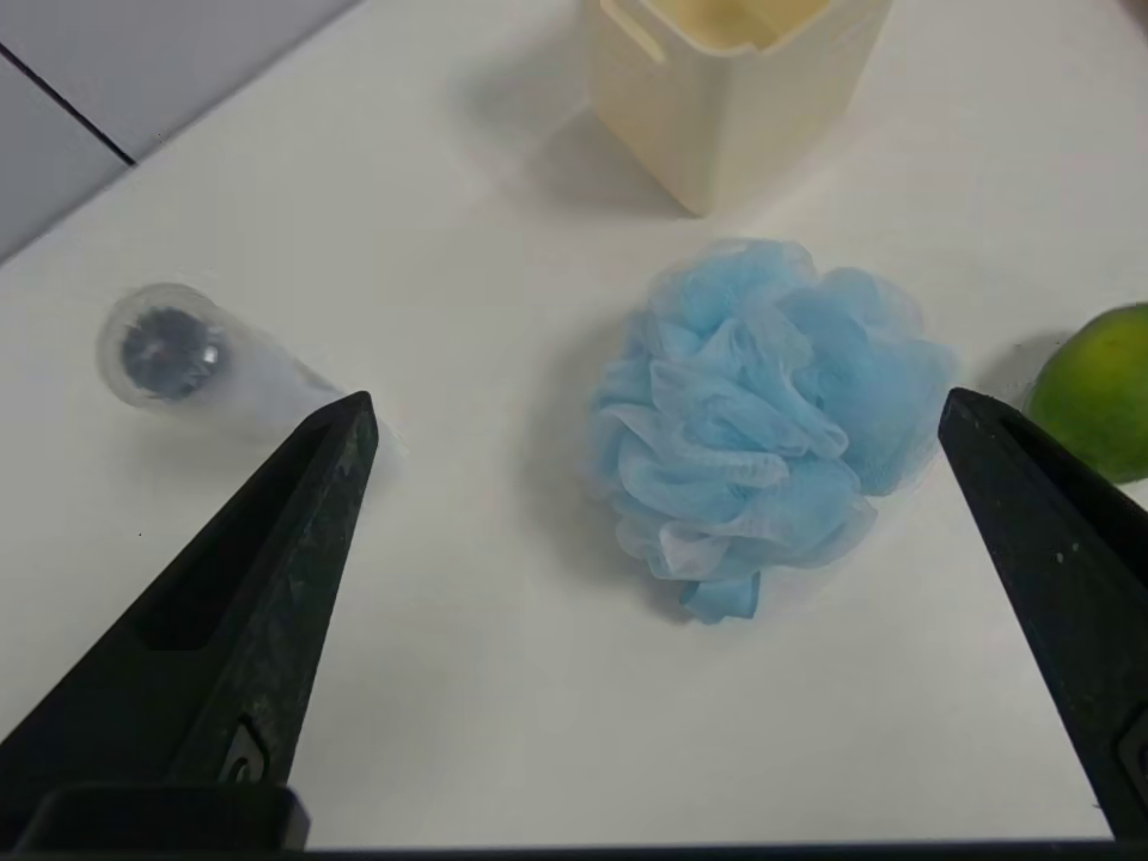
[request] Please work out how wide the pouf at (767, 420) is.
[1] 7 cm
[2] 27 cm
[3] 14 cm
[4] 54 cm
[reply] 3
[request] Can you tell me whether the box at (726, 107) or the pouf at (767, 420) is closer to the camera?
[1] the box
[2] the pouf
[reply] 2
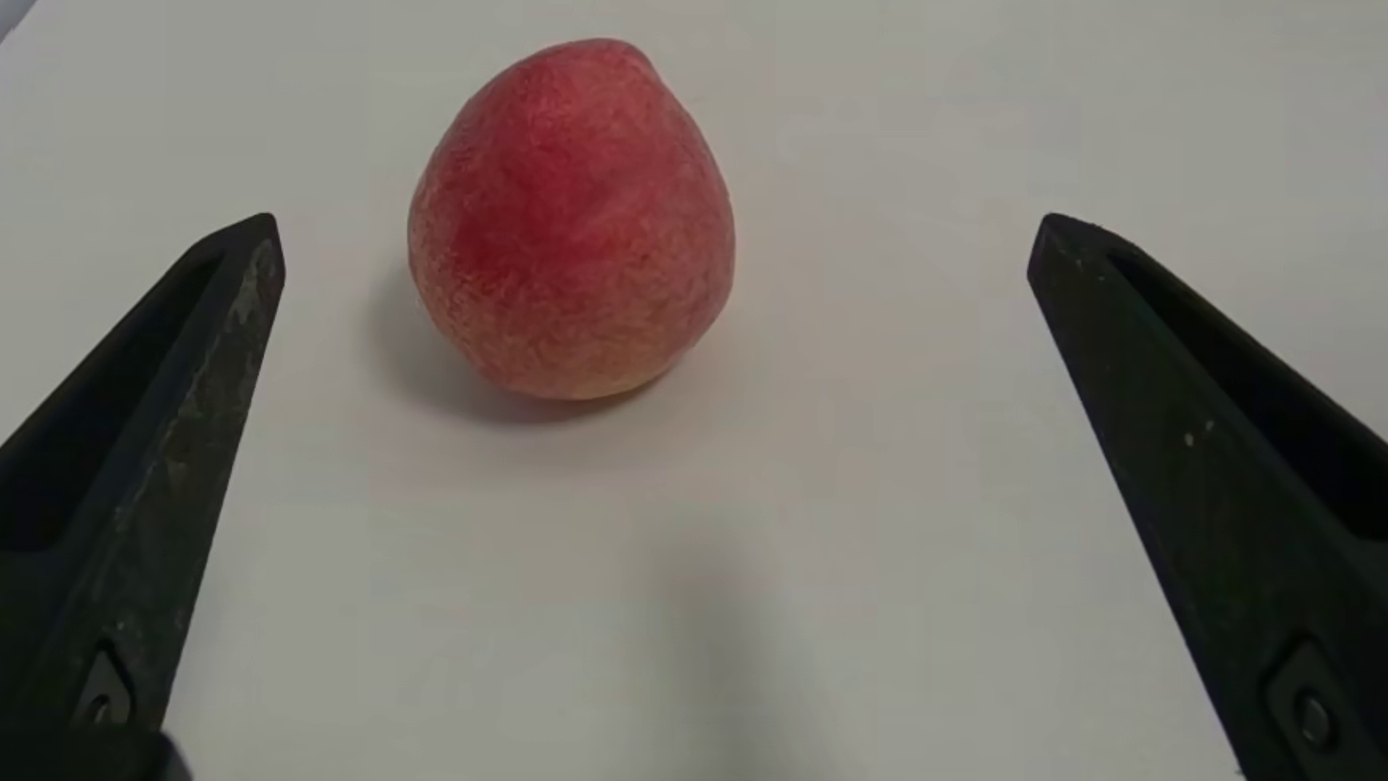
[request] Please work out how wide the peach at (574, 221) is.
[1] 7 cm
[2] 14 cm
[reply] 1
